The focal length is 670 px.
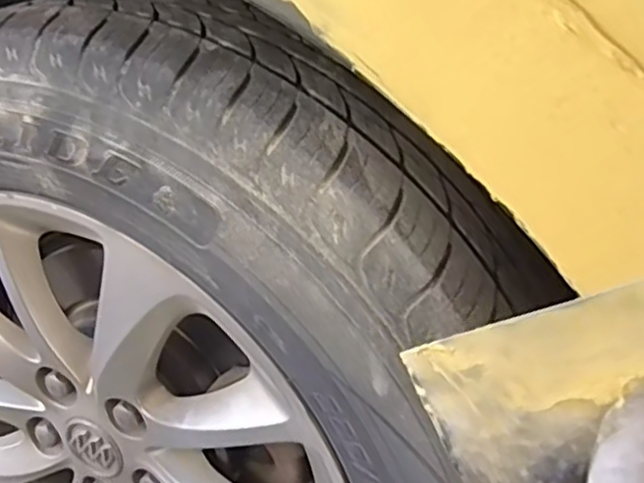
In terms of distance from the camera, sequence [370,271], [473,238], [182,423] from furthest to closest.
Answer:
[182,423]
[473,238]
[370,271]

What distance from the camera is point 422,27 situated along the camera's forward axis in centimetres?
24.4

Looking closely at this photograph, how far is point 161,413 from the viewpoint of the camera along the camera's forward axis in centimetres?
48.0

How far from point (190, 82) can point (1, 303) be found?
0.293 metres

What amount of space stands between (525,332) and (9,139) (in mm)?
299

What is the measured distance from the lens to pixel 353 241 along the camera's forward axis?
13.57 inches

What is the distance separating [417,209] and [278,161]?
0.078 metres

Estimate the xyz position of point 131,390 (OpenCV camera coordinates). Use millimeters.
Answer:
(-140, 109, 475)

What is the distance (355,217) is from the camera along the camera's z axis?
345 millimetres

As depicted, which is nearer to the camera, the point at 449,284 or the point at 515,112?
the point at 515,112

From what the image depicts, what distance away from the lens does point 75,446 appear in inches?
21.10

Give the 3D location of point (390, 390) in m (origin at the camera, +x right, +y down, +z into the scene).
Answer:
(0.032, 0.076, 0.360)

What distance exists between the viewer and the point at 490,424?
0.973ft

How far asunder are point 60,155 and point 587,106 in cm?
27.1

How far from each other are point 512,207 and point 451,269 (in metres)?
0.097

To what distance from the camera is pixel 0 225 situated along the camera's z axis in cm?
43.4

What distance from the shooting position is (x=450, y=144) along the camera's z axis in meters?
0.261

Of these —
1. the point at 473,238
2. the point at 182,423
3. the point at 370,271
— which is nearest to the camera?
the point at 370,271

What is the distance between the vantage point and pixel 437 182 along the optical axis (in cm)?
39.3

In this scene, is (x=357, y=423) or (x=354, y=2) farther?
(x=357, y=423)

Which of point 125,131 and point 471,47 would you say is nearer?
point 471,47

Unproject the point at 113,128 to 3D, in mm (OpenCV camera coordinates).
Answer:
(-115, -63, 352)

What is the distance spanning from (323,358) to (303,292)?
0.135ft
